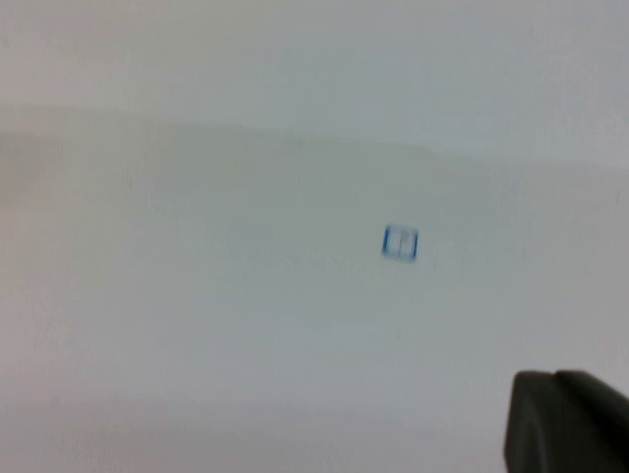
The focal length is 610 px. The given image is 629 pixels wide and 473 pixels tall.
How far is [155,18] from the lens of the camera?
526mm

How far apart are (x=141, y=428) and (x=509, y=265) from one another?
0.28 meters

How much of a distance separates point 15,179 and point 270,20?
0.807ft

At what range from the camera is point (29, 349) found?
327mm

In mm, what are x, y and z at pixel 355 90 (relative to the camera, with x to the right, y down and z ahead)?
(38, -136, 571)

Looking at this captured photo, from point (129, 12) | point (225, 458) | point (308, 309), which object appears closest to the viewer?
point (225, 458)

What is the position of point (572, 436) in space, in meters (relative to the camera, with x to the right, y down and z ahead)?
(0.036, 0.028, 0.087)

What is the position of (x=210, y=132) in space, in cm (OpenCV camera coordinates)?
(-9.1, -9.2, 54.0)

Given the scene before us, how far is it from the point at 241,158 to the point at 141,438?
0.27m

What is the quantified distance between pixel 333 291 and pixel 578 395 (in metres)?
0.30

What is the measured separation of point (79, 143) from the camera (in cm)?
49.4

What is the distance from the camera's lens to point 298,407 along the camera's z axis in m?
0.32

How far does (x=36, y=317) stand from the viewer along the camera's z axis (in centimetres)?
34.6

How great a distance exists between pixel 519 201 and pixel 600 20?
0.586ft

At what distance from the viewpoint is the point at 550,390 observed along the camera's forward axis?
4.01 inches

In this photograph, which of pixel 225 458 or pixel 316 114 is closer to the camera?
pixel 225 458

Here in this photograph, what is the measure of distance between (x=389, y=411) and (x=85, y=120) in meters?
0.36

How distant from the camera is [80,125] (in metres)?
0.52

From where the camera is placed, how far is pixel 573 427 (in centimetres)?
8.9

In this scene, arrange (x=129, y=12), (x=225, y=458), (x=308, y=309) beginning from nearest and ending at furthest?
(x=225, y=458) → (x=308, y=309) → (x=129, y=12)

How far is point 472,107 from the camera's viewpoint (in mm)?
587

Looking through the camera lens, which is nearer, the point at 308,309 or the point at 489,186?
the point at 308,309

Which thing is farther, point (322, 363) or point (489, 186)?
point (489, 186)
